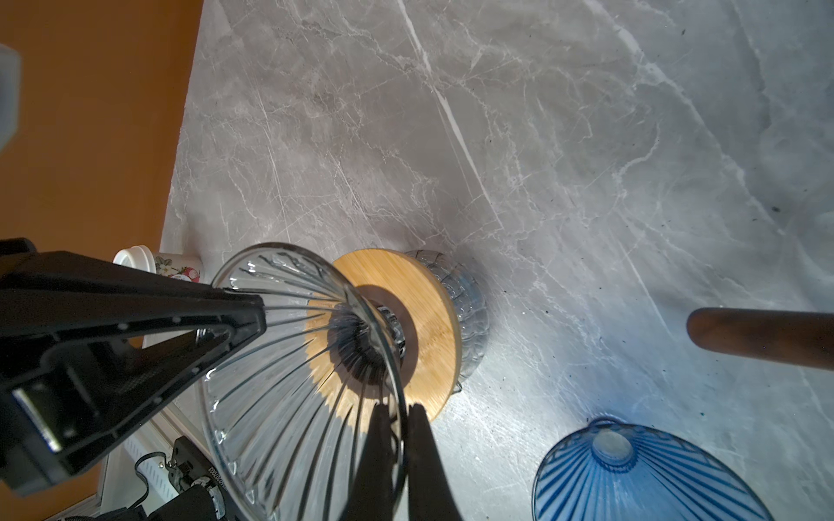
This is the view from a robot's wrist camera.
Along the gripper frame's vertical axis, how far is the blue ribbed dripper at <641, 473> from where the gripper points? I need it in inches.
4.5 inches down
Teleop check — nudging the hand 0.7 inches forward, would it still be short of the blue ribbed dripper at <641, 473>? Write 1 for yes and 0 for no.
1
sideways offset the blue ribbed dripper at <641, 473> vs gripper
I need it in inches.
6.0 inches to the right
